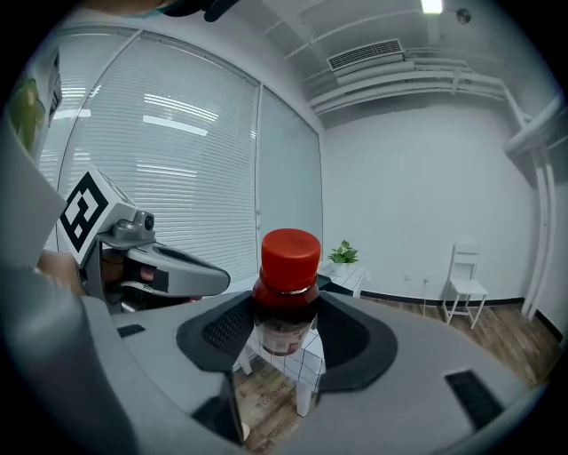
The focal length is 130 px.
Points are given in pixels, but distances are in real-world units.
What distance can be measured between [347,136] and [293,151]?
108.9 cm

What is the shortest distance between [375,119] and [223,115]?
203.7 cm

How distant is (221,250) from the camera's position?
741mm

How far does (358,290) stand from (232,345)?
799 millimetres

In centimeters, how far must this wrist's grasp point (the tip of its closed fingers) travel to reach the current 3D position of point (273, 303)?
2.2

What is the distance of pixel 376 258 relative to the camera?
1.548 metres

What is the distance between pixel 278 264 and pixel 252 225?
34.22 inches

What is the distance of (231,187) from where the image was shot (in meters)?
0.789

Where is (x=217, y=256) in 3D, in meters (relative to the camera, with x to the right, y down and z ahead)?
(-0.392, 0.174, 0.723)

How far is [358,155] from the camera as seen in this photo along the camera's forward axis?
1.614 meters

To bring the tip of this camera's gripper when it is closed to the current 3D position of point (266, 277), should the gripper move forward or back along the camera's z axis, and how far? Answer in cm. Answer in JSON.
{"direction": "back", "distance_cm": 2.1}

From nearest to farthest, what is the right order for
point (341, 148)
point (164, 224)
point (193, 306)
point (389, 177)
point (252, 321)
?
point (193, 306)
point (252, 321)
point (164, 224)
point (389, 177)
point (341, 148)

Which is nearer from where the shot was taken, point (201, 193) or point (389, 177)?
point (201, 193)

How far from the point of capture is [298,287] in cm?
8.0

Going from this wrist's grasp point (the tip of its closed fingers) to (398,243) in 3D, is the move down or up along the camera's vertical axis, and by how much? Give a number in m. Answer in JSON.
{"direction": "down", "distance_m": 0.157}

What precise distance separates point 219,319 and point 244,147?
3.365 feet

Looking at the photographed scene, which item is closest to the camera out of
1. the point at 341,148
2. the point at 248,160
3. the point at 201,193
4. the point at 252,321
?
the point at 252,321

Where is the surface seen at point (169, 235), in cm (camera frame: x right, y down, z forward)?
(-56.5, 4.2, 53.1)

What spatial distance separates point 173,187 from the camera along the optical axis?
54.0 centimetres

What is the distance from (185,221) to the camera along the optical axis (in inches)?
23.22

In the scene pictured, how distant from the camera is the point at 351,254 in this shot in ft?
2.469

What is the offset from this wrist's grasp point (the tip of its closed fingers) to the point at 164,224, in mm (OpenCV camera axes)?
(-572, -63, 409)

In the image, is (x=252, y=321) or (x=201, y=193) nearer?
(x=252, y=321)

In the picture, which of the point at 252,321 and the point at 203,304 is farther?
the point at 252,321

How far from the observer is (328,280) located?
0.612 m

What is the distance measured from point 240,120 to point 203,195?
63.4 cm

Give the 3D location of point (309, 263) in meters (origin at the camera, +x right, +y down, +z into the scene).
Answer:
(0.014, 0.021, 0.075)
